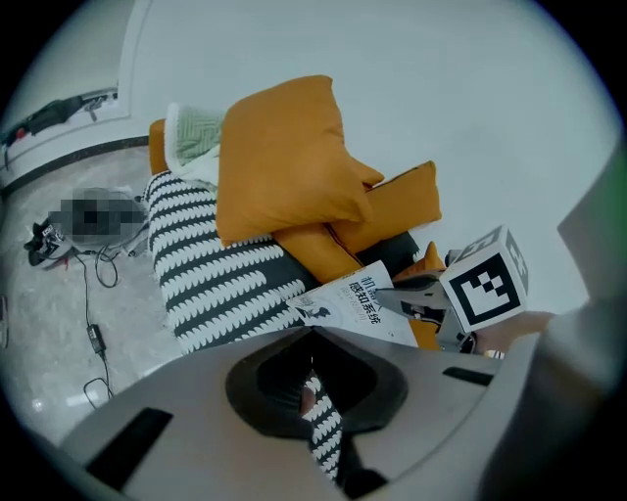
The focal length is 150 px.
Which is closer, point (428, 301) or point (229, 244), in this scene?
point (428, 301)

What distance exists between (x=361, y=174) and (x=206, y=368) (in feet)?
1.621

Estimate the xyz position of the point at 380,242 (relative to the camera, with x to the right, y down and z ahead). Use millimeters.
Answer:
(220, -29, 460)

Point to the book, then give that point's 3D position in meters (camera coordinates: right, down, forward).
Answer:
(359, 299), at (0.078, 0.084, 0.243)

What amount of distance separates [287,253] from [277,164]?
0.275 metres

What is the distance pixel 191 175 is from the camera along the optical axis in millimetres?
380

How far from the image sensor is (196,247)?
336mm

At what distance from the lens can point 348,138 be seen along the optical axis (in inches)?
20.49

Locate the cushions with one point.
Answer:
(283, 161)

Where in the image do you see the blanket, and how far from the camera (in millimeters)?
(224,280), 341 millimeters

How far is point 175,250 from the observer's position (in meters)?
0.304

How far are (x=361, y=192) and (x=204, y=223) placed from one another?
16.99 inches

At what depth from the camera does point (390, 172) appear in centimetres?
46.8

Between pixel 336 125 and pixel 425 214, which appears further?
pixel 425 214

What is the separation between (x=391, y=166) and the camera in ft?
1.503

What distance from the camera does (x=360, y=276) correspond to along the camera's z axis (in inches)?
9.15

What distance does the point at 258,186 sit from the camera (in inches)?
11.73

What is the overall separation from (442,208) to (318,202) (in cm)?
43.4

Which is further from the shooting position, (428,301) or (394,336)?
(394,336)

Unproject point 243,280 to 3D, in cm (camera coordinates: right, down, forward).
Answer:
(-18.4, 7.7, 36.5)
